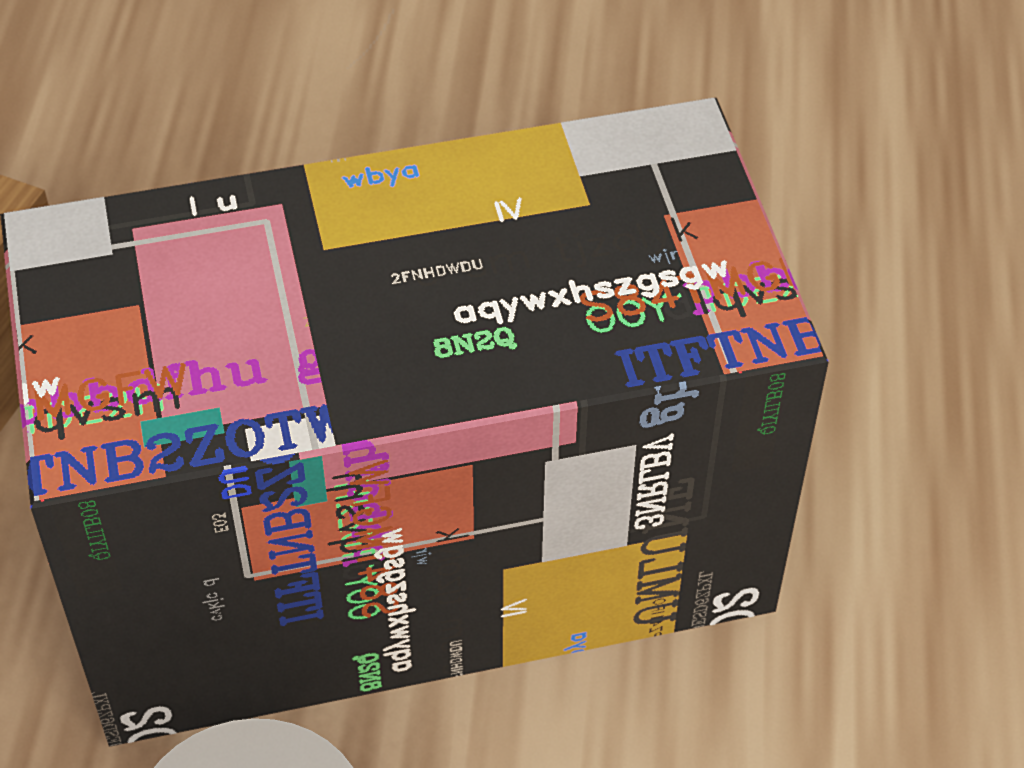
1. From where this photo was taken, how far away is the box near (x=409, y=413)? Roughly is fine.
about 32cm
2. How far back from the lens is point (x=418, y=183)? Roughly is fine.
about 35cm
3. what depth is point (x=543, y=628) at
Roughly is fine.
about 37cm
